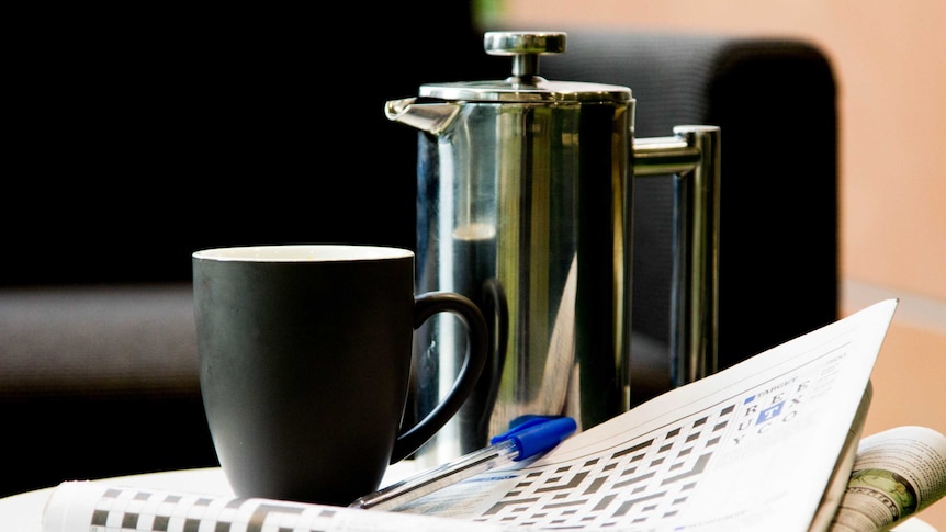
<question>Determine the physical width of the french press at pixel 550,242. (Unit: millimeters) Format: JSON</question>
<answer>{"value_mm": 175}</answer>
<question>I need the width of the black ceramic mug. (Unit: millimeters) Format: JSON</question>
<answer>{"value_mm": 103}</answer>
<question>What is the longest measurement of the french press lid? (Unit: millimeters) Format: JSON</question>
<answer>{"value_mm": 97}</answer>
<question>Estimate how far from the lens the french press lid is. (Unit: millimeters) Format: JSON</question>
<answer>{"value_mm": 750}</answer>
